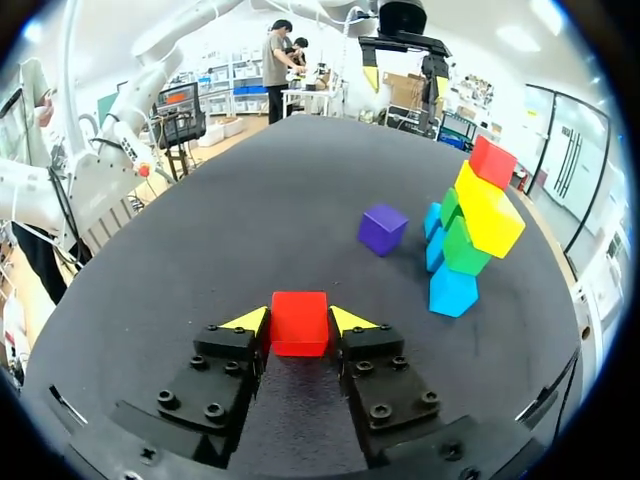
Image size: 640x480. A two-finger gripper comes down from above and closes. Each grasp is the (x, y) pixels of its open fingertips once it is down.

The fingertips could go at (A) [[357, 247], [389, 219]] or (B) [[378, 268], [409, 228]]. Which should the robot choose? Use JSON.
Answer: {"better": "A", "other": "blocked"}

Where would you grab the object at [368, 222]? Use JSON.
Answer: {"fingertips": [[349, 224], [394, 261]]}

